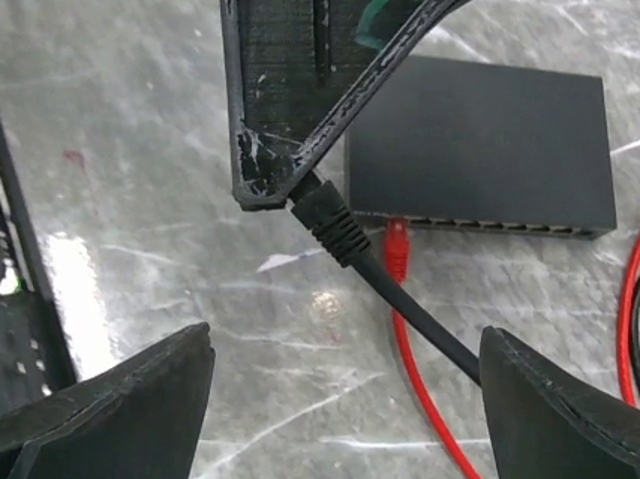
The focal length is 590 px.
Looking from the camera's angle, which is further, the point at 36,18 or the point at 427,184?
the point at 36,18

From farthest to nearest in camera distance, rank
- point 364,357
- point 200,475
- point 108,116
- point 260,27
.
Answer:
point 108,116 > point 364,357 > point 200,475 > point 260,27

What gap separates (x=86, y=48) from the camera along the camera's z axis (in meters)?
0.354

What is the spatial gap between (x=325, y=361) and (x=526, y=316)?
0.121 metres

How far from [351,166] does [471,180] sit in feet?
0.225

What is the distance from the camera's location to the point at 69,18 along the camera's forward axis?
0.358m

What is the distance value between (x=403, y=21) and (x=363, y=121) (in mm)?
184

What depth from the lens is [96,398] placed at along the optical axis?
0.319 feet

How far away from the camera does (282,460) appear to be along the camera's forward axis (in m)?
0.301

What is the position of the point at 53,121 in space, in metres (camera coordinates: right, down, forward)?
(-0.147, -0.065, 0.339)

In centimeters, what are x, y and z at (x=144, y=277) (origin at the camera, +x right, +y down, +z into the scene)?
(-9.3, 2.1, 32.0)

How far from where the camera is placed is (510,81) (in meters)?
0.353

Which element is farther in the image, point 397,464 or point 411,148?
point 411,148

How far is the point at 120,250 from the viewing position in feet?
1.060

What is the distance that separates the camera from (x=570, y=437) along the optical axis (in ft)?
0.261

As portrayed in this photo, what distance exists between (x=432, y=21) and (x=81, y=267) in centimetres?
23.9

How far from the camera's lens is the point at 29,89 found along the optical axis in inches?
13.53

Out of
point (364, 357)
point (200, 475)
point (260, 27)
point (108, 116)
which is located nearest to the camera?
point (260, 27)

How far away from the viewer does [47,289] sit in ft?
1.030

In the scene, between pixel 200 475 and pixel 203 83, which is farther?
pixel 203 83

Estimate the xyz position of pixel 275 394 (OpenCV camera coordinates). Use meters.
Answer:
(-0.023, 0.082, 0.310)

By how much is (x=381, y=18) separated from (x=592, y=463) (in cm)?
11.5

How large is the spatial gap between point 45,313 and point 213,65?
0.169m
